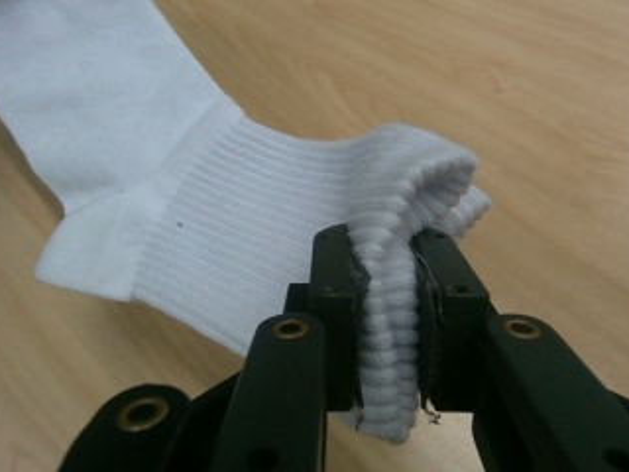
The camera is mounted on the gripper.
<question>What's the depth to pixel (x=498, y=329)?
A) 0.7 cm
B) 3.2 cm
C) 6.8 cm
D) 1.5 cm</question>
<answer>C</answer>
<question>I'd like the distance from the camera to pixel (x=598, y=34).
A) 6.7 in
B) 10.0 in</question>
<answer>B</answer>
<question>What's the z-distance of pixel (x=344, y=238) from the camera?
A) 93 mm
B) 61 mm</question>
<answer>A</answer>
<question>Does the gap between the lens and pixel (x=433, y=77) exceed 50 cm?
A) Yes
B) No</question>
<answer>B</answer>
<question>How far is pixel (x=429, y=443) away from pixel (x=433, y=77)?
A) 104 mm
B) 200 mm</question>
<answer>B</answer>
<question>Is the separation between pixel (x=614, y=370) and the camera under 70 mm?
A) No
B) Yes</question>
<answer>A</answer>
